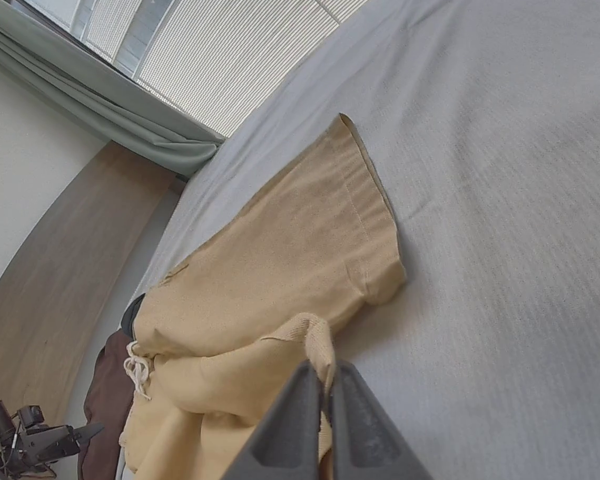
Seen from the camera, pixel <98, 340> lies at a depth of 33.3 in.
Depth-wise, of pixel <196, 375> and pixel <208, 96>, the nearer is pixel <196, 375>.
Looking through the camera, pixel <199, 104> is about 46.0 in away.
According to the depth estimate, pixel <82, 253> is 36.2 in from the camera.
